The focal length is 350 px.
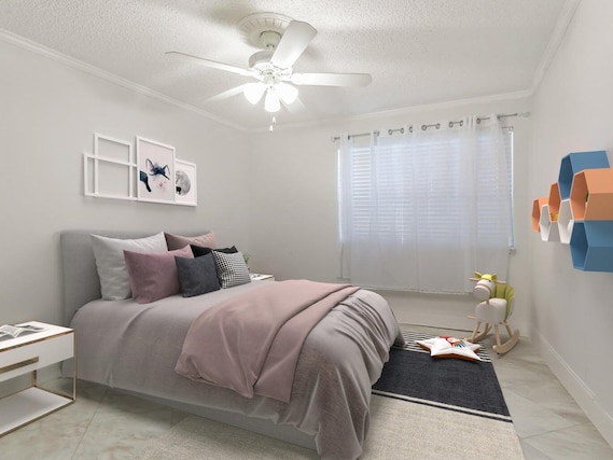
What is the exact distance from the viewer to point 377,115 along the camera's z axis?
419 centimetres

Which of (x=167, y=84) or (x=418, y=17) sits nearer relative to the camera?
(x=418, y=17)

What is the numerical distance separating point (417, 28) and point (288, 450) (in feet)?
8.94

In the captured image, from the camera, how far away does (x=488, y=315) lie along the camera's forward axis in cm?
306

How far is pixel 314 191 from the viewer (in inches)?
180

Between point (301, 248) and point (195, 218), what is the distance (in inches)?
55.4

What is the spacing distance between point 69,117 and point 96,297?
1443 millimetres

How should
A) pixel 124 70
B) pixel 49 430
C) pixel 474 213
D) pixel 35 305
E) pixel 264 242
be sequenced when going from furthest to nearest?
pixel 264 242 > pixel 474 213 > pixel 124 70 > pixel 35 305 > pixel 49 430

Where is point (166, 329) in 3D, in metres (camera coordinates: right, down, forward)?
(-0.85, 0.60, 2.13)

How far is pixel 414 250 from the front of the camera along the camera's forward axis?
3.95m

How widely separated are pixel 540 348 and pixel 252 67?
3286 millimetres

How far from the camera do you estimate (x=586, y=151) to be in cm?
199

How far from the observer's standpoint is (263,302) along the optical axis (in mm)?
2257

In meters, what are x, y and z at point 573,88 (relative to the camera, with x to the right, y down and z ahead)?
(1.73, -0.91, 2.27)

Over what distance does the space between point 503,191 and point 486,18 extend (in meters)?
1.81

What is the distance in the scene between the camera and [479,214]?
3.68 m

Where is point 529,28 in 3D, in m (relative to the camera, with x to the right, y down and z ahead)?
(1.54, -1.39, 2.42)

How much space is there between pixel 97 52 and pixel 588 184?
10.9 feet

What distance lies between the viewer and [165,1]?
83.9 inches

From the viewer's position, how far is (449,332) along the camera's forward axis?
3.76 m

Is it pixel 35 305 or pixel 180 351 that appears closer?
pixel 180 351

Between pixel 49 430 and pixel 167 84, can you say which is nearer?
pixel 49 430

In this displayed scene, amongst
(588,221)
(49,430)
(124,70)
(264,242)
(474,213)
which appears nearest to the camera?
(588,221)
